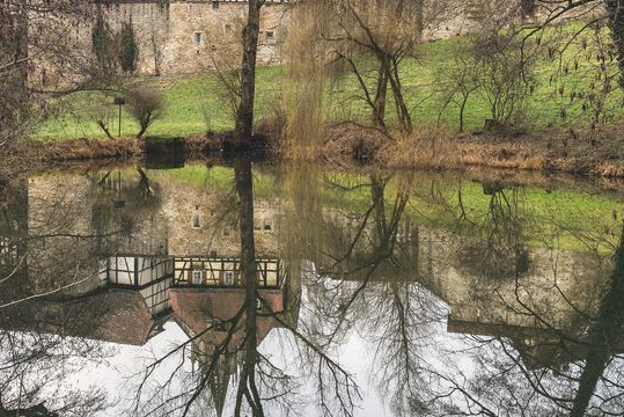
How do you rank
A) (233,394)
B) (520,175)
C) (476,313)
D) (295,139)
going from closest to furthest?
(233,394) → (476,313) → (520,175) → (295,139)

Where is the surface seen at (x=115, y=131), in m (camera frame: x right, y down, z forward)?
(-6.44, -2.54, 25.11)

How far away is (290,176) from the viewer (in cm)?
1664

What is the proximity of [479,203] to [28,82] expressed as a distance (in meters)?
7.18

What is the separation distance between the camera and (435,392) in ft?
14.6

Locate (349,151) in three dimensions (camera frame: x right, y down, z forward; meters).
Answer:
(1.03, -1.59, 20.93)

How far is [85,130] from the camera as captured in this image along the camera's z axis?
963 inches

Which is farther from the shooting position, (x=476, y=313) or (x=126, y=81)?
(x=126, y=81)

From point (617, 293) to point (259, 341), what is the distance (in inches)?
117

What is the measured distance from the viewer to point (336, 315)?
607cm

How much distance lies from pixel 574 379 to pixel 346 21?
16502 mm

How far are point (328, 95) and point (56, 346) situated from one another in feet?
55.2

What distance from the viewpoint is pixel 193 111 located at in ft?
96.8

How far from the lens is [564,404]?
4.12 metres

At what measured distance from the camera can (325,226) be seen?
9.96 meters

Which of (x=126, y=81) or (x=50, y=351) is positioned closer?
(x=50, y=351)

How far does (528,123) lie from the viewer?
783 inches

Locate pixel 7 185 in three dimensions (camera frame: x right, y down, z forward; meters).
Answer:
(-5.23, -0.41, 13.34)

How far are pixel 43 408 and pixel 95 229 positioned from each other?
18.5 feet

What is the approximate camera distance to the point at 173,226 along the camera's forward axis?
32.7ft

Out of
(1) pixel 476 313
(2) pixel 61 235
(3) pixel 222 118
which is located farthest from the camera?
(3) pixel 222 118

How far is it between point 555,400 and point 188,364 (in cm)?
221

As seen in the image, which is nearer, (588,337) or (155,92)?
(588,337)
